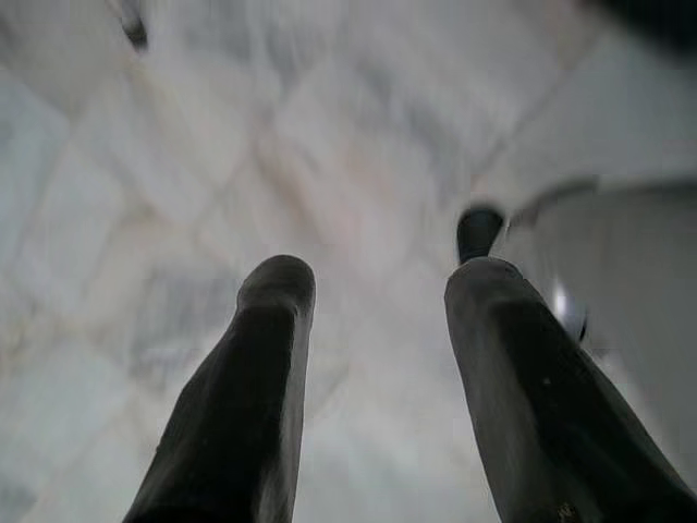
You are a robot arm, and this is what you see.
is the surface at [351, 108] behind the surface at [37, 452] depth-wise No
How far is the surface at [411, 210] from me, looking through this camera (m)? 0.582
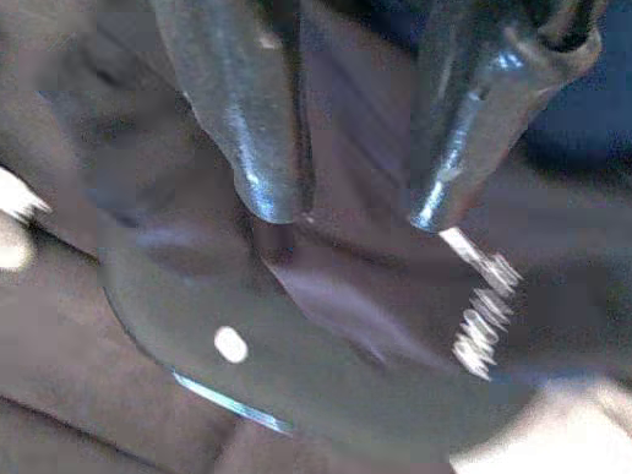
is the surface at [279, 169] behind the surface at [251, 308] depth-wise No
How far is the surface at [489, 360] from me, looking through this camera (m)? 0.246
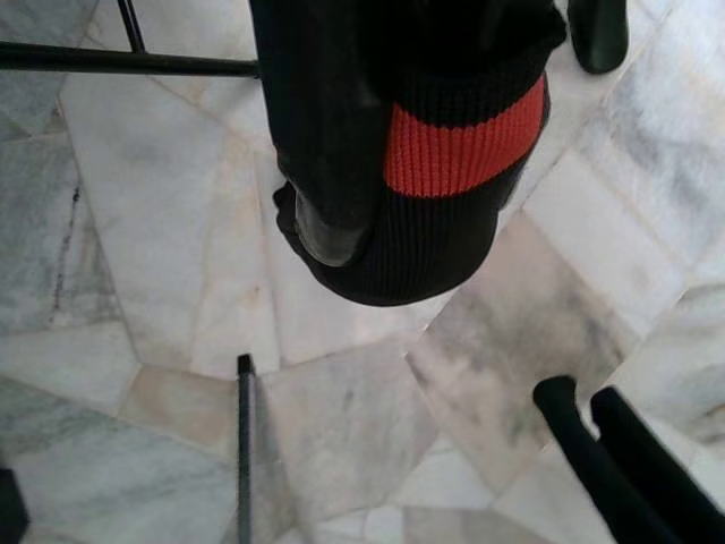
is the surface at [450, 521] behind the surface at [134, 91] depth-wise Yes
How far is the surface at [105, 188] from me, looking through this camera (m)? 0.635
